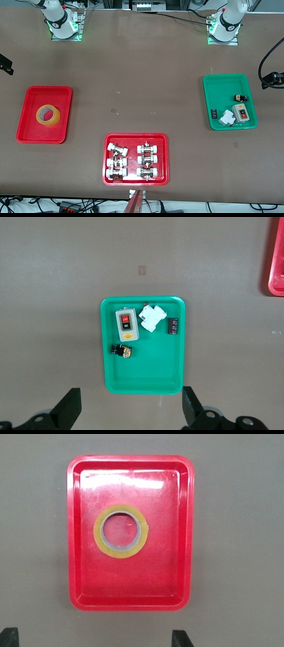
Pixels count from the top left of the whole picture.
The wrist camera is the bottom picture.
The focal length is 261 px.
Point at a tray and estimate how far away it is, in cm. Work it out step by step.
Pixel: (84, 573)
Edges: (130, 455), (130, 611)
Size in the image = 611 - 455 = 156 px
Physical size ~ 33.0 cm
Depth = focal length * physical size / size in the image = 261 * 33.0 / 156 = 55.2 cm
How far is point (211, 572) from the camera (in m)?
0.592
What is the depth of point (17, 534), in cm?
58.3
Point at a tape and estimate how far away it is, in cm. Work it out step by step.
Pixel: (120, 530)
Edges: (96, 518), (144, 542)
Size in the image = sqrt((144 - 96)**2 + (542 - 518)**2) = 54 px
Physical size ~ 11.6 cm
Depth = focal length * physical size / size in the image = 261 * 11.6 / 54 = 56.1 cm
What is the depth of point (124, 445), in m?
0.559
